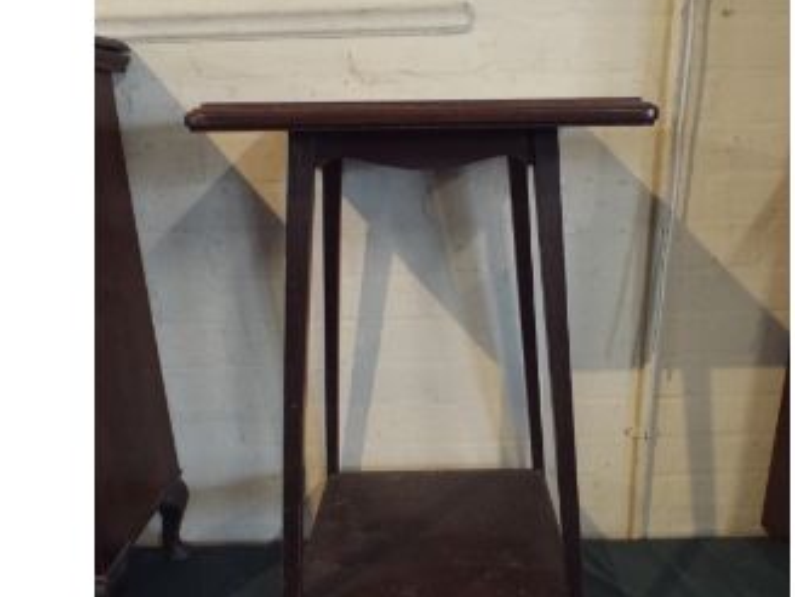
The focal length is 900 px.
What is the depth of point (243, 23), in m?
1.15
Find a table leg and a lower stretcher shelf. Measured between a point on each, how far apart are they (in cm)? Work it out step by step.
Table leg: pixel (296, 401), depth ≈ 98.2 cm
Lower stretcher shelf: pixel (435, 547), depth ≈ 113.5 cm
Gap in the image plane ≈ 24.1 cm
Depth gap = 113.5 - 98.2 = 15.3 cm
Total distance = √(gap in the image plane² + depth gap²) = √(24.1² + 15.3²) = 28.5 cm
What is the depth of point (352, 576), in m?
1.09
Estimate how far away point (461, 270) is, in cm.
125.5
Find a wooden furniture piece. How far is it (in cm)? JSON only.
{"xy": [124, 379], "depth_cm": 115.0}
